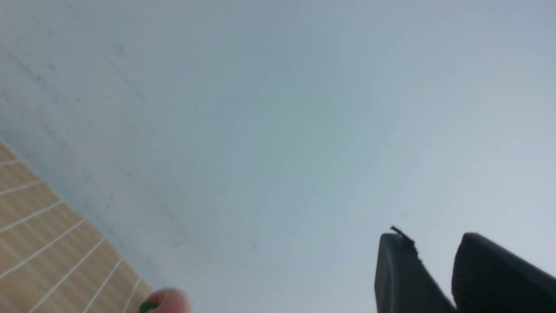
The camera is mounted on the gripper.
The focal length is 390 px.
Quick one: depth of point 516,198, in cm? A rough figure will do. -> around 61 centimeters
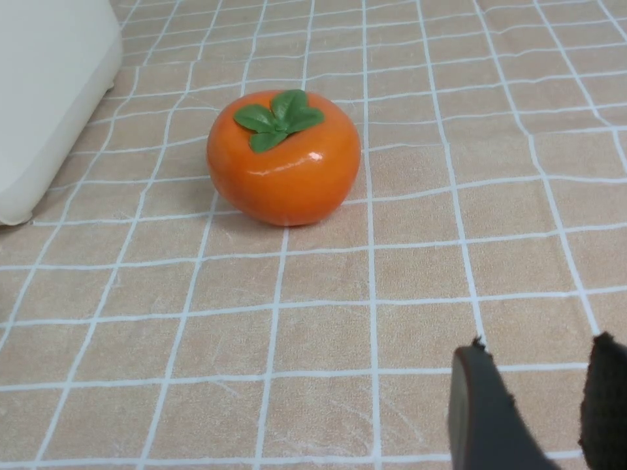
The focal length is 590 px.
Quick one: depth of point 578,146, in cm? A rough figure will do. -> around 36 centimeters
